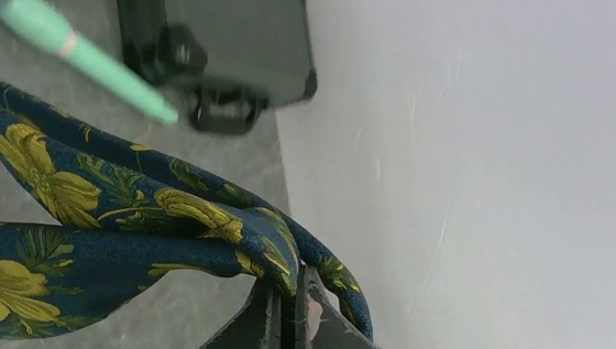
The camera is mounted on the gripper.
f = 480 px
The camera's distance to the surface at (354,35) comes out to 0.837 meters.
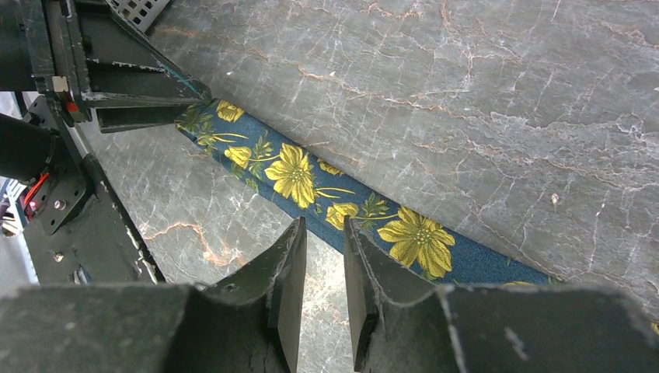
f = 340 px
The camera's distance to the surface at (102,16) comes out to 0.218 meters.
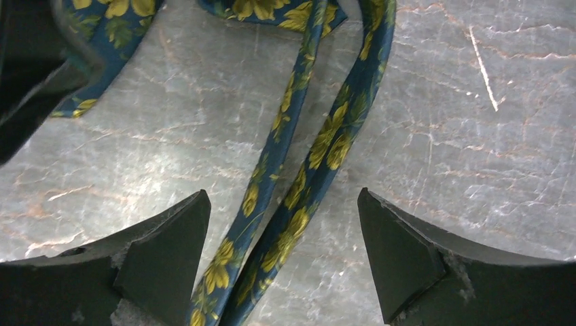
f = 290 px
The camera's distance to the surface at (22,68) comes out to 0.102 meters.
